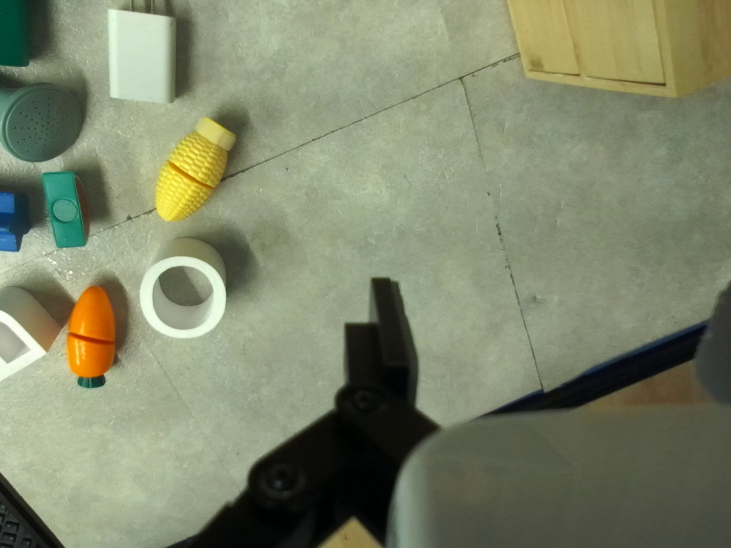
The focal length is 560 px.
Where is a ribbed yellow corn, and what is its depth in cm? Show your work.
Position in the image: (191, 173)
Edges: (162, 217), (222, 127)
Size in the image = √((222 − 162)² + (217 − 127)²) = 108 px
Actual size ≈ 7.5 cm
Distance from the camera = focal length × actual size ÷ size in the image = 560 × 7.5 ÷ 108 = 38.9 cm
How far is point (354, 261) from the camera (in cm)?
45.6
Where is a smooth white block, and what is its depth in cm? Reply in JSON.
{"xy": [10, 331], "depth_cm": 41.8}
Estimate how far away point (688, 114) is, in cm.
45.0
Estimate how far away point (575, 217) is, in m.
0.47
